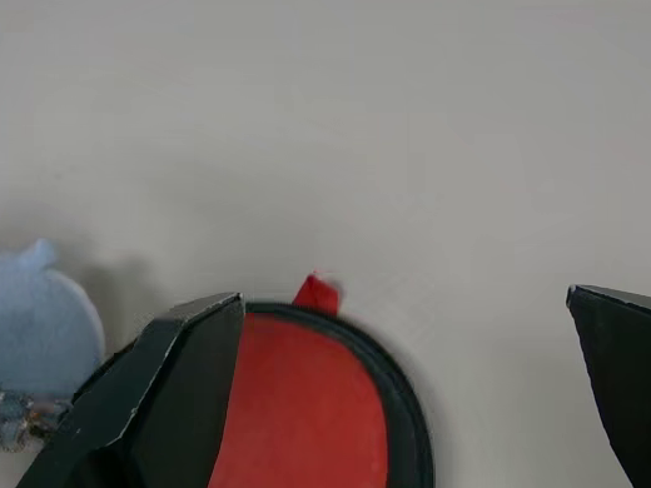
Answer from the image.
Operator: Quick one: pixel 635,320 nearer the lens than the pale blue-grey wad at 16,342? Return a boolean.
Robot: True
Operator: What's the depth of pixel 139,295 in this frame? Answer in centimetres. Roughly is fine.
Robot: 29 cm
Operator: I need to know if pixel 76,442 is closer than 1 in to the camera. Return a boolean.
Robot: False
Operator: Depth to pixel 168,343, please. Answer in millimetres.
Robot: 72 mm
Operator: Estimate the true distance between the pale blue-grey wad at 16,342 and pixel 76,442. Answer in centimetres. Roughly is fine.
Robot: 24 cm
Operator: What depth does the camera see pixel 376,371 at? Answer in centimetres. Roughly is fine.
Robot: 24 cm
